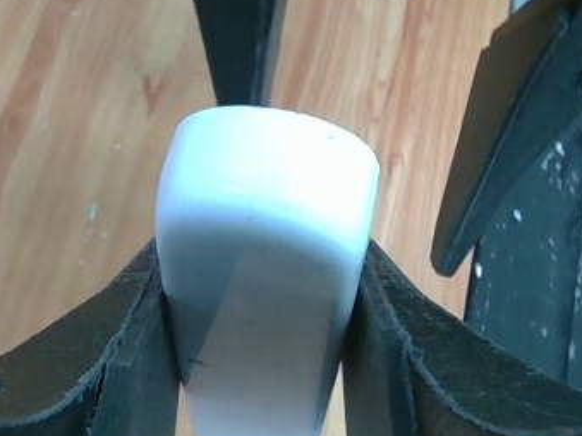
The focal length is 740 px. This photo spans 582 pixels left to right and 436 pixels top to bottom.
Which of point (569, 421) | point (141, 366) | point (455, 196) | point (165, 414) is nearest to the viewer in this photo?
point (569, 421)

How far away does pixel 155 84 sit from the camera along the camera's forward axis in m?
0.410

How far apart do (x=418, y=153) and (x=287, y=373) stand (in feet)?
1.107

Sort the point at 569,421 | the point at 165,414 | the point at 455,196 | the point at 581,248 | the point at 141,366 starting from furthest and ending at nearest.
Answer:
the point at 581,248 → the point at 455,196 → the point at 165,414 → the point at 141,366 → the point at 569,421

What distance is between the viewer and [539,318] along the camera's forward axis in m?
0.433

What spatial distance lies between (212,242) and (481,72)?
0.152m

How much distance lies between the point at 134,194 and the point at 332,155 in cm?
31.7

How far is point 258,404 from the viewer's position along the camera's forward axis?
0.427 ft

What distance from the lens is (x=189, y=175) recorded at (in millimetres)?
90

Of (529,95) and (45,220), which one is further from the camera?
(45,220)

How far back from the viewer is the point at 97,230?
0.385m

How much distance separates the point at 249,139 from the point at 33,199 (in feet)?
1.041

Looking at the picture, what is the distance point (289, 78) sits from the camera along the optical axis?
0.432m

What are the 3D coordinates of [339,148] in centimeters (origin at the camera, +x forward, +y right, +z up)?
(9.1, 0.6, 0.9)

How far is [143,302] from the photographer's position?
0.103 metres

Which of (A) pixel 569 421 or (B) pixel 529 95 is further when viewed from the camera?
(B) pixel 529 95

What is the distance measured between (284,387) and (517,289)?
1.110 ft

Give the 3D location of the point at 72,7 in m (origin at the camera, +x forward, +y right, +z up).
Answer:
(0.409, -0.123, 0.119)

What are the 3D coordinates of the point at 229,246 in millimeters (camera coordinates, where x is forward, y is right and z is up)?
(93, -8, -3)

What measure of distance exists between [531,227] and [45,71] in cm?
29.3

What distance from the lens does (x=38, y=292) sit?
37.1 centimetres

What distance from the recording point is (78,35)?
1.331 ft

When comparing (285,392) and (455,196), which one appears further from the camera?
(455,196)
